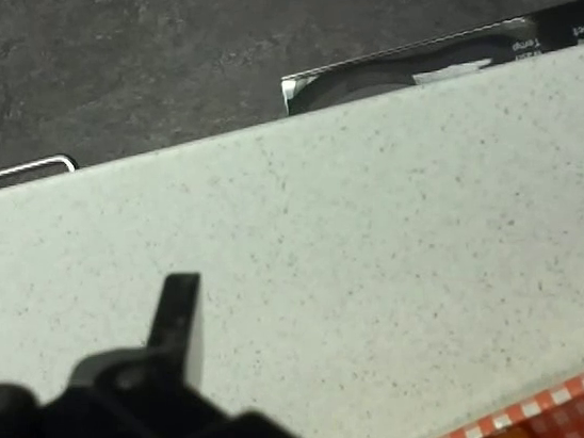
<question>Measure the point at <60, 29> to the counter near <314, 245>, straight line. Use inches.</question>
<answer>Somewhere around 46.8 inches.</answer>
